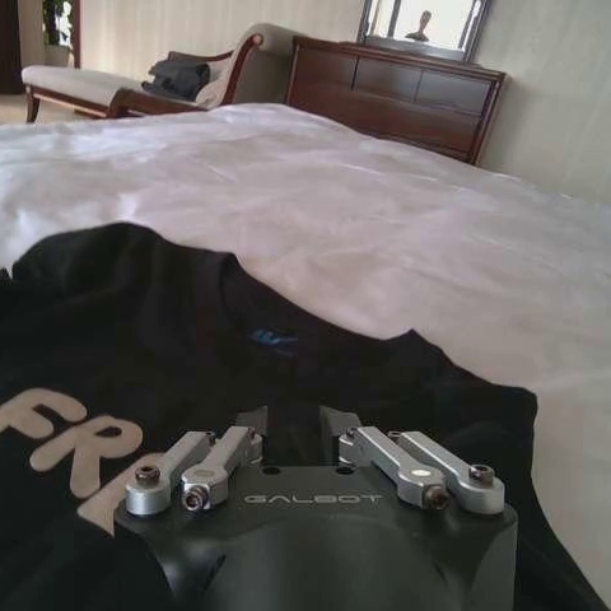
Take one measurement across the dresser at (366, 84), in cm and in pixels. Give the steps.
Real span ≈ 114.5 cm
Opposite edges: (292, 63), (492, 120)
Span in the image = √((492 - 292)² + (120 - 63)²) = 208 px
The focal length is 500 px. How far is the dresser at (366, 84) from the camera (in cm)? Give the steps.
Depth = focal length · real span / span in the image = 500 · 114.5 / 208 = 275.2 cm
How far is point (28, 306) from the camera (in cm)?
32.2
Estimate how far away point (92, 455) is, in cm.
23.2
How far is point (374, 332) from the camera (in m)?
0.39
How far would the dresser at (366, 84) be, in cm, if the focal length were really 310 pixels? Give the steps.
Depth = focal length · real span / span in the image = 310 · 114.5 / 208 = 170.6 cm
